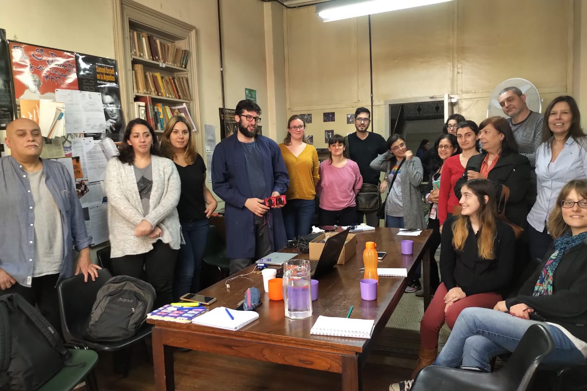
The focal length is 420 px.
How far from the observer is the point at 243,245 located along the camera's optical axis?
9.75 ft

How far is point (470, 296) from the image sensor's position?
7.20ft

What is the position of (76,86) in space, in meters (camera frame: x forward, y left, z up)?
(3.04, 1.56, 0.78)

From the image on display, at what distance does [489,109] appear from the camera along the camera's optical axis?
471 cm

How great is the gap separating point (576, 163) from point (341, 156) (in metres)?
1.89

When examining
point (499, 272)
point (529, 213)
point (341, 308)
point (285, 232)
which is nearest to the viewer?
point (341, 308)

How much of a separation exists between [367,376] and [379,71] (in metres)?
4.40

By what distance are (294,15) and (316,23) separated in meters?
0.36

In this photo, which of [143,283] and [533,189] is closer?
[143,283]

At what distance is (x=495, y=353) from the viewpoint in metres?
1.80

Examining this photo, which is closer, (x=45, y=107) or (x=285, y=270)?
(x=285, y=270)

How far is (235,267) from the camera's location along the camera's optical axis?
3049 mm

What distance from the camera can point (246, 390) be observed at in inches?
90.7

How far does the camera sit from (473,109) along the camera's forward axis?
538cm

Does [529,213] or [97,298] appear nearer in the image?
[97,298]

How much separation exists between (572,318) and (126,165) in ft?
7.90

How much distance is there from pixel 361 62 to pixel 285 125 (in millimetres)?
1385

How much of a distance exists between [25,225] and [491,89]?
5.14 m

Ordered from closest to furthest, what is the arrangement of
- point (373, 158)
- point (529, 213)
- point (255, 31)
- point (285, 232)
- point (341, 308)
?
point (341, 308), point (529, 213), point (285, 232), point (373, 158), point (255, 31)

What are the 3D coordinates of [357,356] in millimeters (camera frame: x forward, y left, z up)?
(1325, -200, -504)

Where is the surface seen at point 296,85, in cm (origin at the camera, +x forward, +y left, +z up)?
(624, -5, 163)

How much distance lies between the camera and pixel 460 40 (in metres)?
5.36

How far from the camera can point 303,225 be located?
3.79 m
